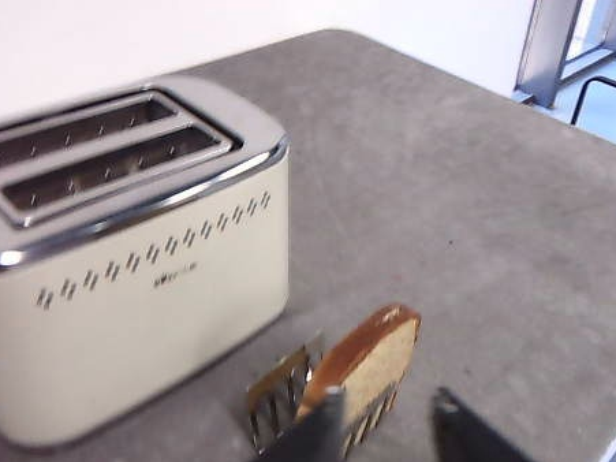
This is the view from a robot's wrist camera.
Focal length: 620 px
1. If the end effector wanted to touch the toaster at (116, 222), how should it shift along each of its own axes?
160 mm to the left, 22 mm down and 239 mm forward
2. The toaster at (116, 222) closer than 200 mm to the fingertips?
no
